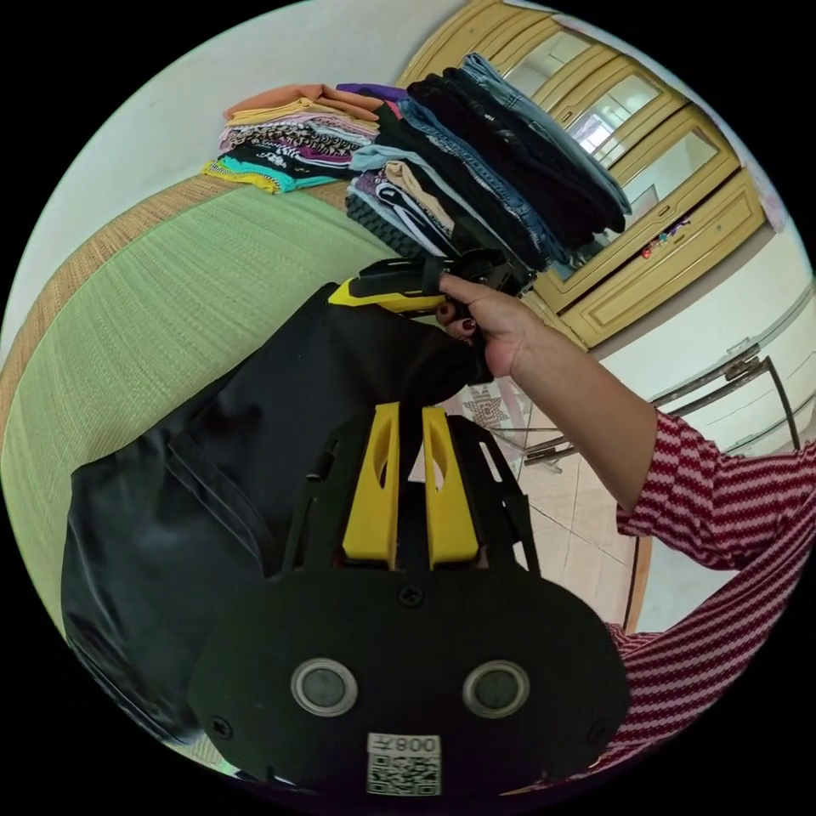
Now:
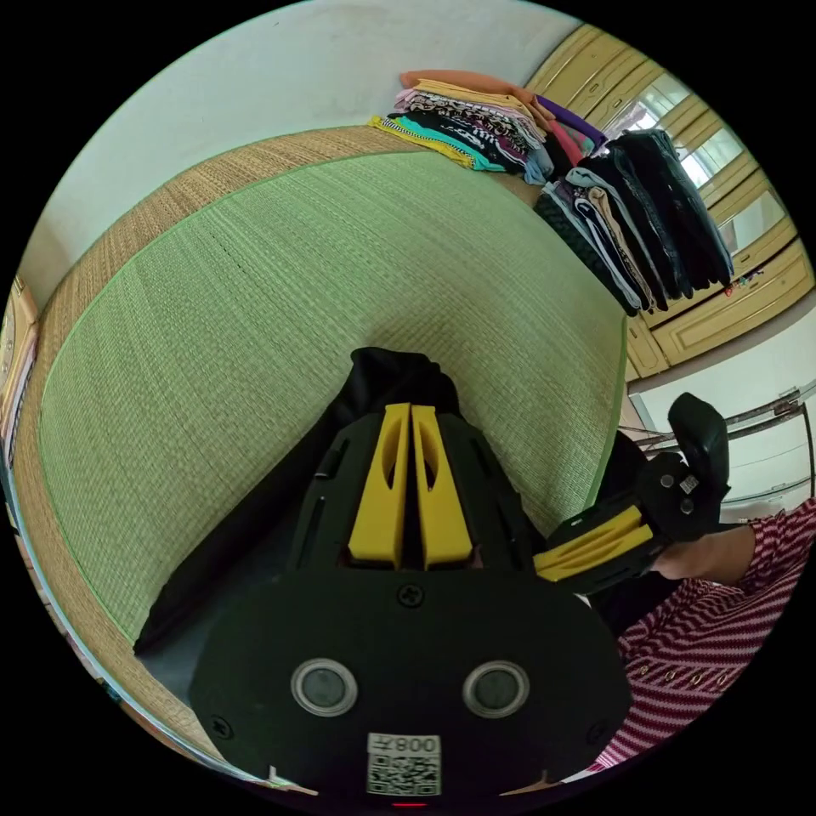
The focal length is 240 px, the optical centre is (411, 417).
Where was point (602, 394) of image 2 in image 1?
hidden
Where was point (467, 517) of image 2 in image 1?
on the gripper
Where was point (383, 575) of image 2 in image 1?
on the gripper
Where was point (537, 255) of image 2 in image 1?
[298, 274]
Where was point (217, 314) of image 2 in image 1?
out of view
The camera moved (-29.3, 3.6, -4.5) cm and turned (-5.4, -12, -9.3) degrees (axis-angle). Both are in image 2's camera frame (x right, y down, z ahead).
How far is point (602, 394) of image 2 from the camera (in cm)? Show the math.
In image 1: hidden, so can't triangulate
Depth ≈ 28.8 cm
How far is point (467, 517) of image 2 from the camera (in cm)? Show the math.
In image 1: it moves with the camera, so can't triangulate
Depth ≈ 7.2 cm
